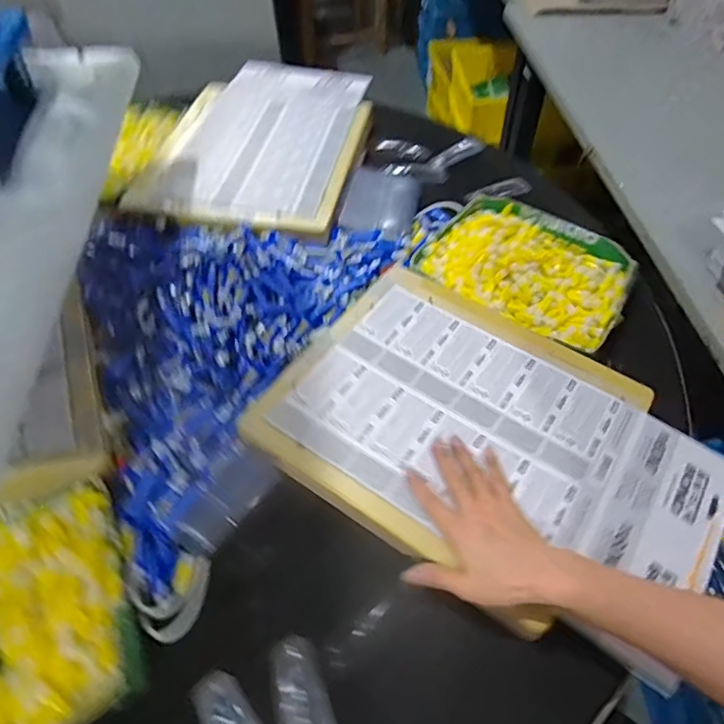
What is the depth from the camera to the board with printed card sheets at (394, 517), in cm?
56.8
